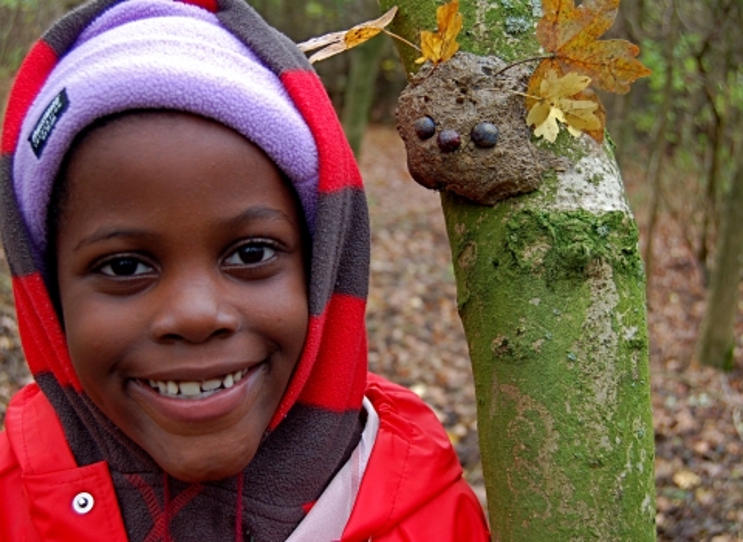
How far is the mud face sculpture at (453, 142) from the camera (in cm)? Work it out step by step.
Edge pixels: (406, 161), (549, 161)
Real size ≈ 6.3 cm
Size in pixels = 549 − 406 = 143 px
Focal length ≈ 1390 px
Distance from the camera = focal length × real size ÷ size in pixels = 1390 × 6.3 ÷ 143 = 61.2 cm
